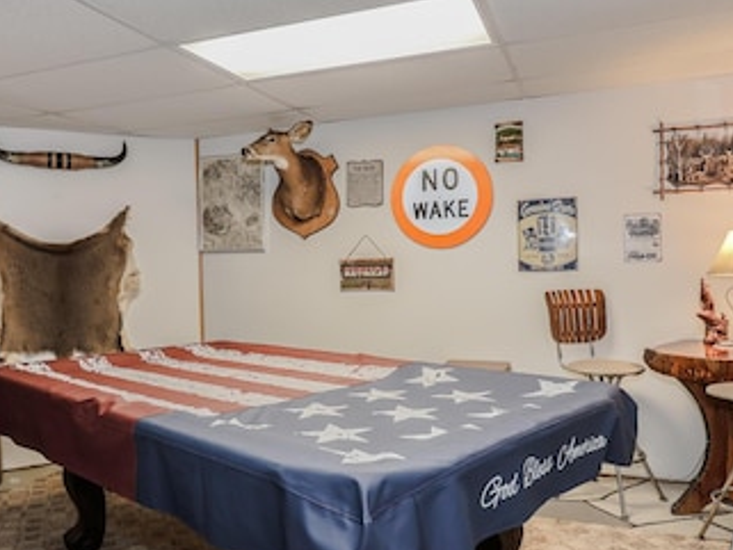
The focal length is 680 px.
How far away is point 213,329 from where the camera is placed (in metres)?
5.29

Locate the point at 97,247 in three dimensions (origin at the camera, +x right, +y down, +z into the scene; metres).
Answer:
(-1.92, -0.18, 4.91)

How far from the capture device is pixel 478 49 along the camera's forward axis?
3349 millimetres

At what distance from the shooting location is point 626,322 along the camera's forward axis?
4.02 metres

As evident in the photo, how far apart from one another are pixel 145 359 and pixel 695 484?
2.84 m

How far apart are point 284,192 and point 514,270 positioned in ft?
5.68

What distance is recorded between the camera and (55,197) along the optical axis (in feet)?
15.8

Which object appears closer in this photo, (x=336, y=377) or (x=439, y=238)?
(x=336, y=377)

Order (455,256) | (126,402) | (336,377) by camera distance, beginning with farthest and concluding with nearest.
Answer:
(455,256)
(336,377)
(126,402)

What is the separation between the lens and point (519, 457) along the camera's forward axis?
5.53 ft

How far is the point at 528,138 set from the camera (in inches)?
169

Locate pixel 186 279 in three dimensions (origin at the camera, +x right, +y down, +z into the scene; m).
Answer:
(-1.39, 0.05, 5.27)

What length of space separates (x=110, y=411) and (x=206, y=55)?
200cm

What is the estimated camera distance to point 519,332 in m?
4.29

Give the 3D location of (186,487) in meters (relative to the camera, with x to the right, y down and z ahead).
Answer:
(-0.47, 0.56, 1.73)

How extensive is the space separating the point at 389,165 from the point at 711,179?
1.97 metres

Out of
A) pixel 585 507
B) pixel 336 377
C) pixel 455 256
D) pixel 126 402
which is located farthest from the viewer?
pixel 455 256

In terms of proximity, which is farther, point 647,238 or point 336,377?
point 647,238

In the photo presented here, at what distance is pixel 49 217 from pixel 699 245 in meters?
4.22

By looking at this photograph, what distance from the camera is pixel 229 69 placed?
3.63 m

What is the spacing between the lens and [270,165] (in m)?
4.66

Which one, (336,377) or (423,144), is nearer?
(336,377)

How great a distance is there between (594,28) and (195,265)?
3.39 meters
